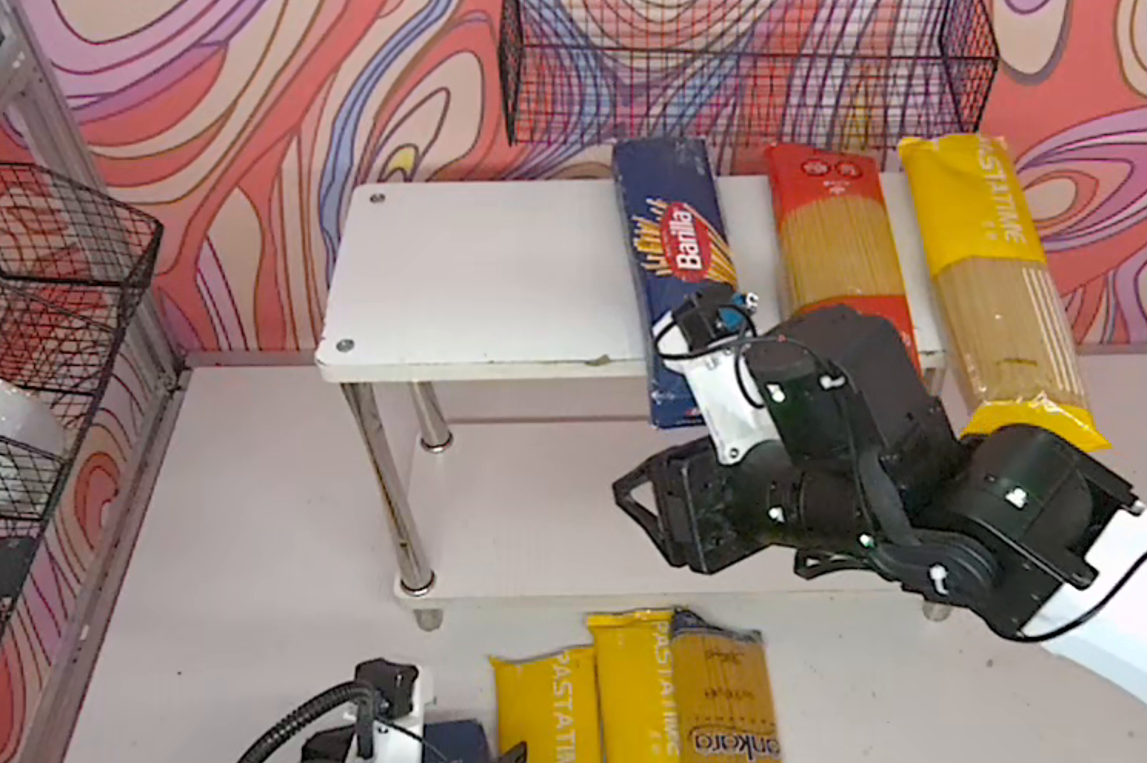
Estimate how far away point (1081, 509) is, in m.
0.480
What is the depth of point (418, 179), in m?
1.115
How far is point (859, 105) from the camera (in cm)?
106.0
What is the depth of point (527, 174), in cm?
111.2
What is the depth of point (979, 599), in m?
0.475
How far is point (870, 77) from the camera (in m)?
1.047
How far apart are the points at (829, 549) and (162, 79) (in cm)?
80.2
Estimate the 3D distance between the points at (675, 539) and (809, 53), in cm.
59.6
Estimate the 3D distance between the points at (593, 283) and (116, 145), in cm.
57.5
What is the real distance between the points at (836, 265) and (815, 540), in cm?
27.0
